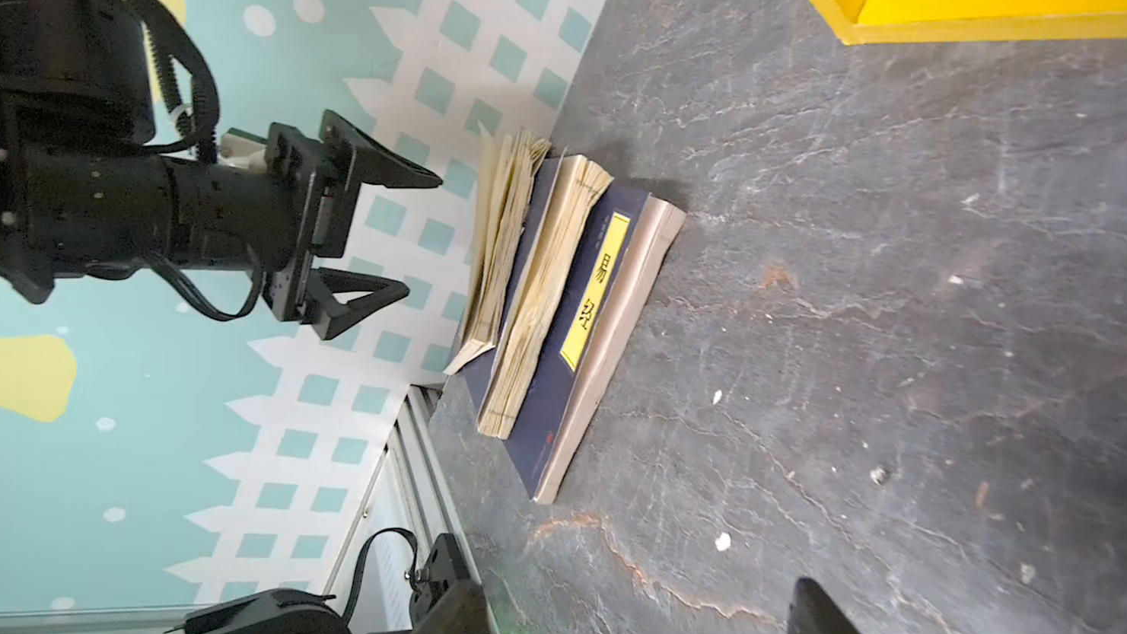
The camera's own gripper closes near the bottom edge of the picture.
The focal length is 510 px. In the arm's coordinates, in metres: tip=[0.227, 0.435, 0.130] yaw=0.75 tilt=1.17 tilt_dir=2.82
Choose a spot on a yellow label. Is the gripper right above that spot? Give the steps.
Yellow label: at (575, 339)
Spot straight below the gripper: (900, 610)
Error right in the picture ≈ -0.159 m
Error up in the picture ≈ 0.142 m
Picture right, in the arm's axes = (cos(yaw), sin(yaw)) = (cos(0.75), sin(0.75)) = (0.732, 0.682)
Picture up, in the arm's axes = (-sin(yaw), cos(yaw)) = (-0.682, 0.732)
Move = error right × picture right + error up × picture up = -0.159 × (0.732, 0.682) + 0.142 × (-0.682, 0.732) = (-0.213, -0.004) m
Goal = tip + move = (0.227, 0.435) + (-0.213, -0.004) = (0.014, 0.431) m
Distance to move = √((-0.213)² + (-0.004)²) = 0.213 m
Lined up (within 0.02 m)? 0.213 ≥ 0.02, so no
